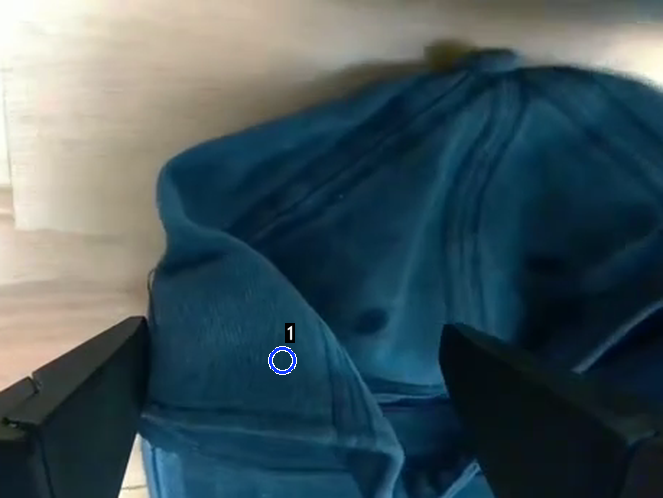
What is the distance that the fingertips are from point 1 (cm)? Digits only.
1.1
